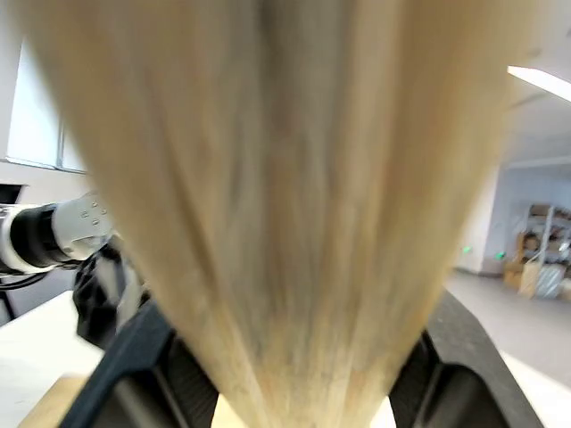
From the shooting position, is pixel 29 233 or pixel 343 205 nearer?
pixel 343 205

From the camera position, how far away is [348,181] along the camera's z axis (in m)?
0.054

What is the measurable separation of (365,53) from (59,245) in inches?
12.61

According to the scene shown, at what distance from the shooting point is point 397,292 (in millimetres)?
63

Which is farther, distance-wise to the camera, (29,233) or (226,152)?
(29,233)

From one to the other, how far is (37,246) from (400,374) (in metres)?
0.340

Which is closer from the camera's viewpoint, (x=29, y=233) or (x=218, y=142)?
(x=218, y=142)

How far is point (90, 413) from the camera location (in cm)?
5.2

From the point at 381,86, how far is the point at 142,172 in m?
0.051

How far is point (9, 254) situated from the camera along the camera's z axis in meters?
0.266

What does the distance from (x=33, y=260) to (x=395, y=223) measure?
356 mm

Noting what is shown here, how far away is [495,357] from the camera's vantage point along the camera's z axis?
63 millimetres

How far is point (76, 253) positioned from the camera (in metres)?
0.261

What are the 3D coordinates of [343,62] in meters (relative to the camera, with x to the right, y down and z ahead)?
(0.009, -0.032, 0.053)

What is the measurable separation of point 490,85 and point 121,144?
0.074m

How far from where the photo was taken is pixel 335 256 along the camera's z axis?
58mm

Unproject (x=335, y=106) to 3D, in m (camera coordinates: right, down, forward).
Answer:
(0.008, -0.024, 0.054)

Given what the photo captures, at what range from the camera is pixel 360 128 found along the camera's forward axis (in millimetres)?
55

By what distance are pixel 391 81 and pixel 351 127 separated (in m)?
0.012

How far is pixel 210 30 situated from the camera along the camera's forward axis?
0.176ft

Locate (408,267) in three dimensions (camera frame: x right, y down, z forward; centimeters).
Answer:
(2.5, 0.9, 6.0)
